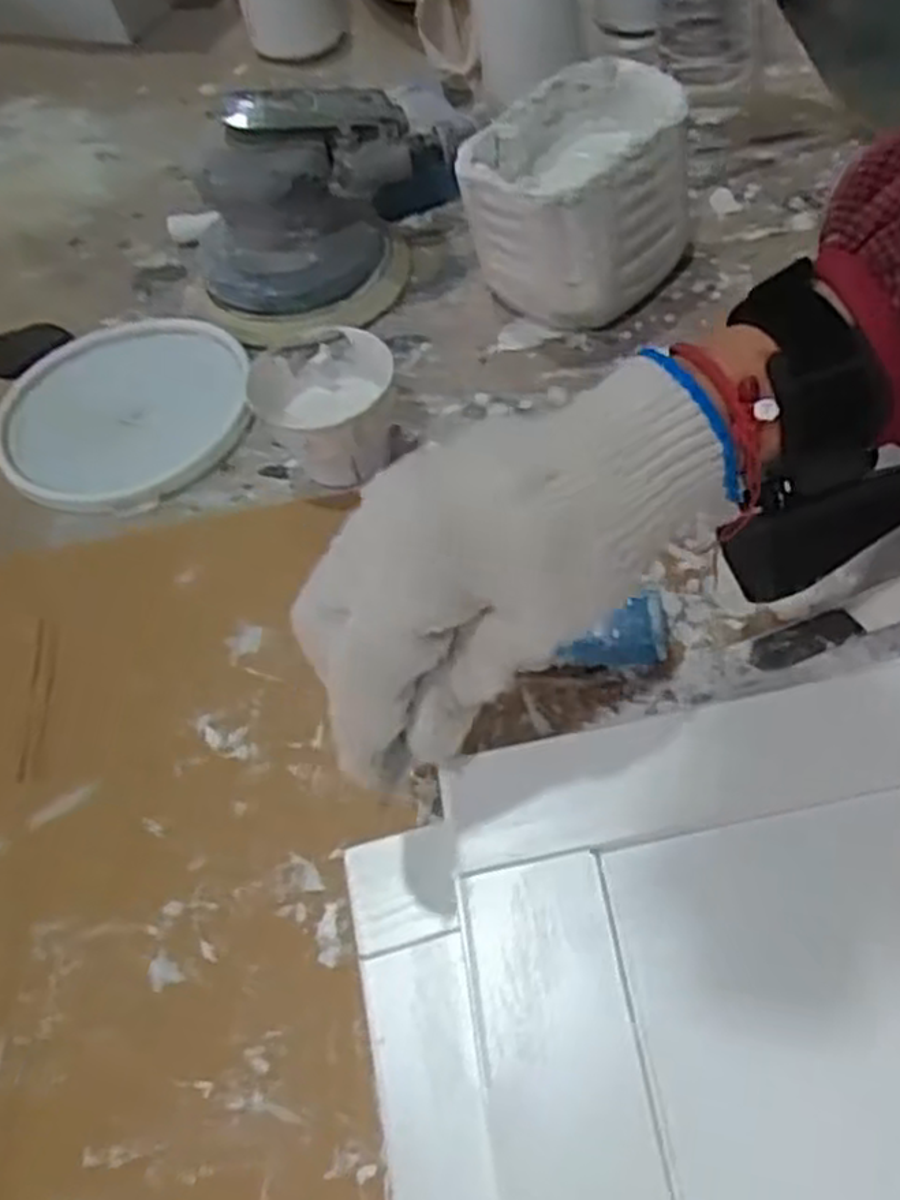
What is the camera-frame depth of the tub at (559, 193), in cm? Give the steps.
Opposite edges: (581, 61), (581, 329)
Physical size across the view: about 13.4 cm
Size in the image = 329 - 61 = 268 px
Focal length: about 1010 px
Distance = focal length * physical size / size in the image = 1010 * 13.4 / 268 = 50.5 cm
